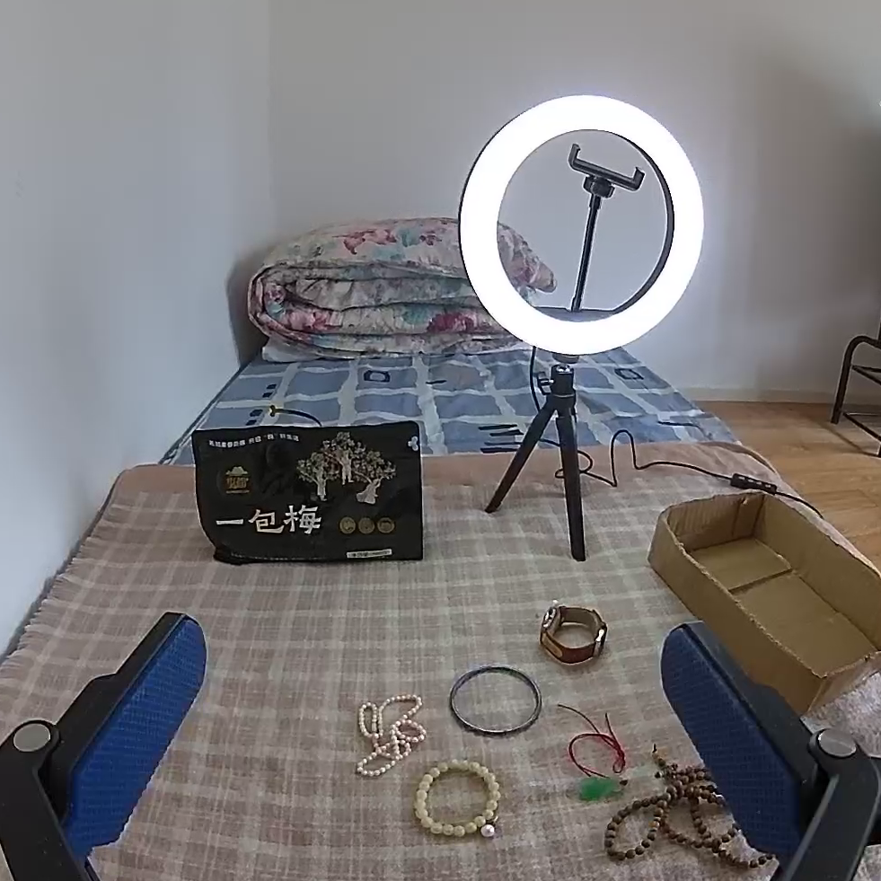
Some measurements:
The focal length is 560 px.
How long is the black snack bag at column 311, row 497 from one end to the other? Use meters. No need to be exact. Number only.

0.24

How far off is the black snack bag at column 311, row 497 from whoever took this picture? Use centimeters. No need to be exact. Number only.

56

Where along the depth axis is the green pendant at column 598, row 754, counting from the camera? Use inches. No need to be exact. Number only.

14

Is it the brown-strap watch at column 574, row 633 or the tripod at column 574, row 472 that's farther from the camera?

tripod

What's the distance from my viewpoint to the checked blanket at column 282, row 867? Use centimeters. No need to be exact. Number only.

28

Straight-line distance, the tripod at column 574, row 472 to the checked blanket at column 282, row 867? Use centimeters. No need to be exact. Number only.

47

